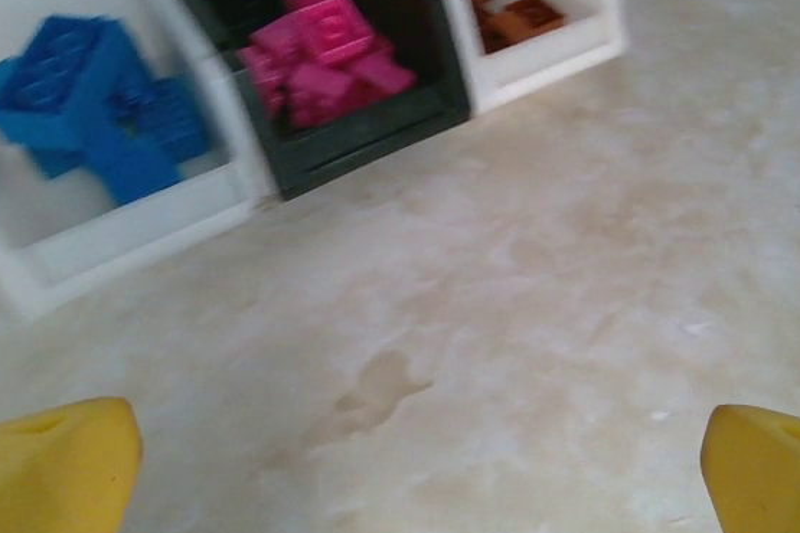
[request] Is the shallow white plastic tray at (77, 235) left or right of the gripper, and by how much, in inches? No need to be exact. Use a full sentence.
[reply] Lining my fingers up with the shallow white plastic tray at (77, 235) takes a sideways move of 6 inches to the left.
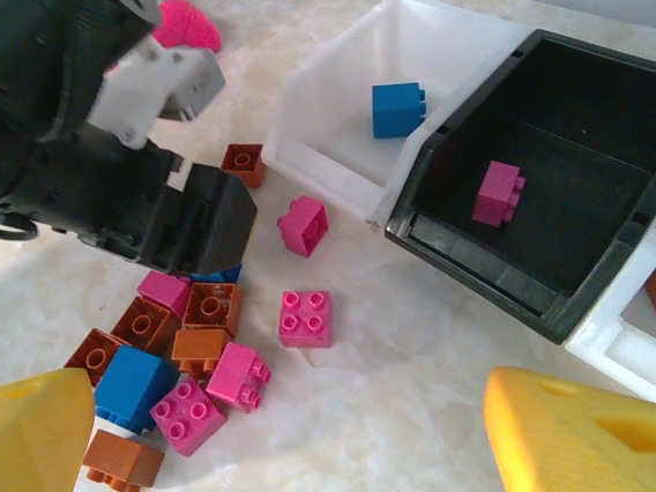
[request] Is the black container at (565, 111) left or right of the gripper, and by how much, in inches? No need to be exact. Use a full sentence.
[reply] Lining my fingers up with the black container at (565, 111) takes a sideways move of 8 inches to the right.
